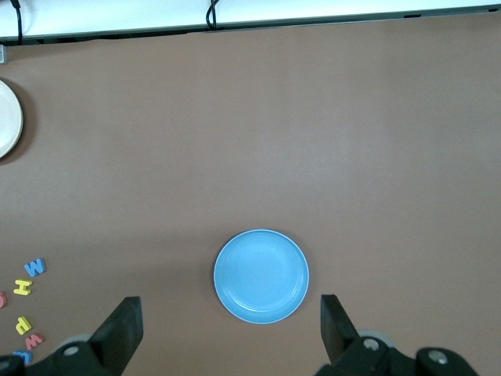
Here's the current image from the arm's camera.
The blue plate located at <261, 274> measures 0.20 meters across.
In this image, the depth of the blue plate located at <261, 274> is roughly 0.65 meters.
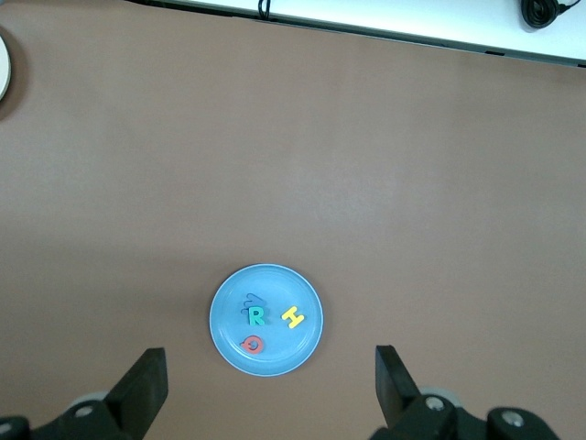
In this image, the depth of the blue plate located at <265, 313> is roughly 0.63 meters.
